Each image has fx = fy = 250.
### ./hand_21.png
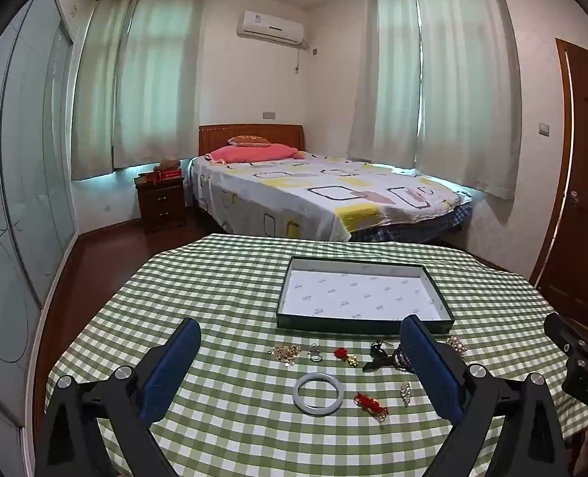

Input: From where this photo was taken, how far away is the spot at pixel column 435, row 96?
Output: about 151cm
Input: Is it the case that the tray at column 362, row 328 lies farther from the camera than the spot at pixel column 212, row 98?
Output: no
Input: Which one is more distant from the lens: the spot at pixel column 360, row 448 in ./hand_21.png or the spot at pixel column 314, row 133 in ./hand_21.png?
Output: the spot at pixel column 314, row 133 in ./hand_21.png
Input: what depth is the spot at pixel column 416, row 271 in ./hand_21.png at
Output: about 56cm
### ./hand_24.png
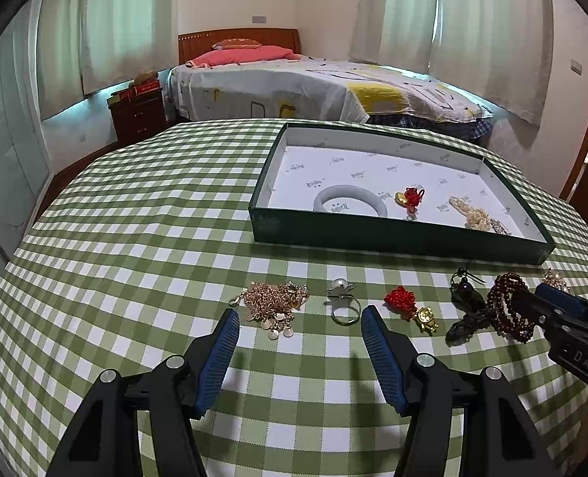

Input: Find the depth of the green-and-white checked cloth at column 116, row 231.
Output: about 21cm
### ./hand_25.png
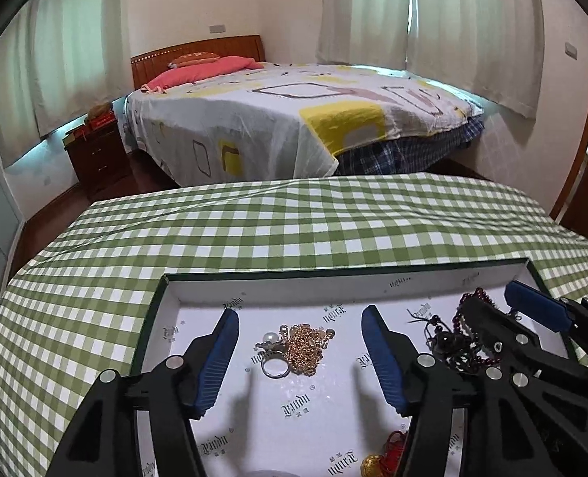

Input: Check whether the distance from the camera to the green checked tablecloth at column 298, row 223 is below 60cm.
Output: yes
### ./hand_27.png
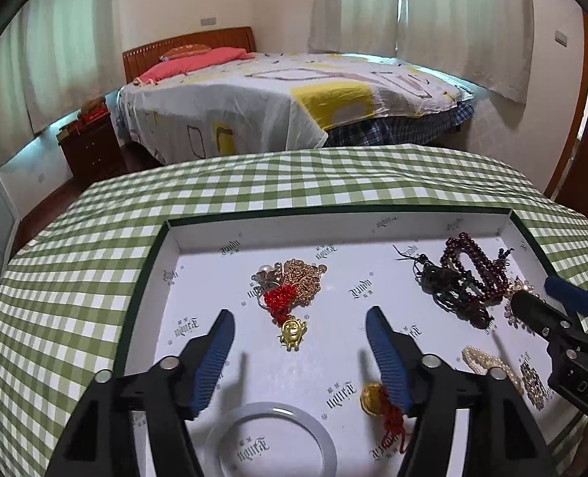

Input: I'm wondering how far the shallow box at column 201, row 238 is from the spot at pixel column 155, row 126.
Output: about 103cm
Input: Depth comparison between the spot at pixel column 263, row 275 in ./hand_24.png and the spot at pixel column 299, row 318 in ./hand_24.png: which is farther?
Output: the spot at pixel column 263, row 275 in ./hand_24.png
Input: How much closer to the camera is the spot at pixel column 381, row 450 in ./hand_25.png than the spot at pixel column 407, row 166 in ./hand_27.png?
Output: 24cm
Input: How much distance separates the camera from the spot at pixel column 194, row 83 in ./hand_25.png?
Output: about 123cm
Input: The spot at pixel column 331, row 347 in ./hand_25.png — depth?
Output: about 16cm
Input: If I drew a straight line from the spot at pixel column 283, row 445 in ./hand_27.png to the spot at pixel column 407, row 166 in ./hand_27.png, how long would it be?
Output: about 37cm
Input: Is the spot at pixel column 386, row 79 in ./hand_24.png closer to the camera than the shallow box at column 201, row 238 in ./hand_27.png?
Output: no
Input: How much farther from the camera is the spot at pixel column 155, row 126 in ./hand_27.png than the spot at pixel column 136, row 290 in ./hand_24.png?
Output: 74cm
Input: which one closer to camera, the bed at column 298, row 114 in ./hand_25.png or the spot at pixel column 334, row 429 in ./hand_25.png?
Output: the spot at pixel column 334, row 429 in ./hand_25.png
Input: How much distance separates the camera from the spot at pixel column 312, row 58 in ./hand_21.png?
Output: about 256cm
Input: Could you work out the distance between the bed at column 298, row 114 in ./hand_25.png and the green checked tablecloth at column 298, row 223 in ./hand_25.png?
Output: about 21cm
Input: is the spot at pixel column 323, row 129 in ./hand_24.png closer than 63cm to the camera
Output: yes
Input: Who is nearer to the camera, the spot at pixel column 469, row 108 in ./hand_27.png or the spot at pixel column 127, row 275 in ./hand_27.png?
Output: the spot at pixel column 127, row 275 in ./hand_27.png
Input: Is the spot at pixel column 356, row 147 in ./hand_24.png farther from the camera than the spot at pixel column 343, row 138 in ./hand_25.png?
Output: no
